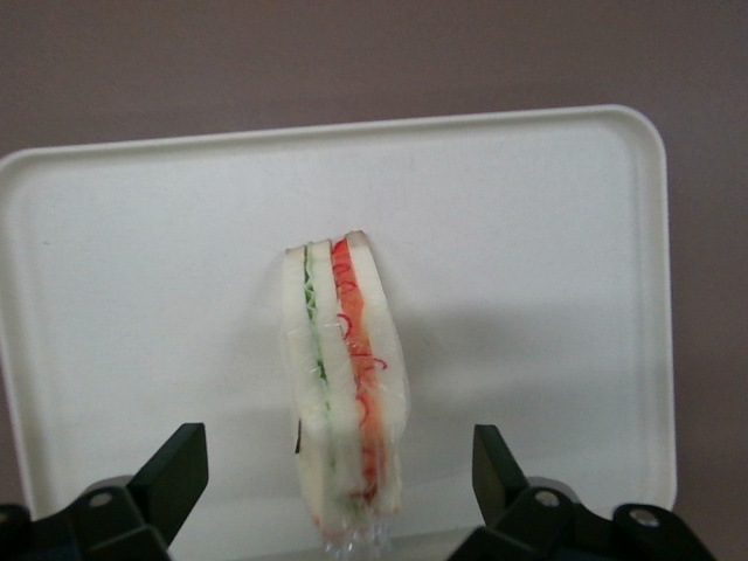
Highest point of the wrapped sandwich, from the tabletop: 9.2 cm
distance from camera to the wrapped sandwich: 18.6 cm
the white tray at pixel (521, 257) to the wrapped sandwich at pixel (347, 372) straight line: 13.9 cm
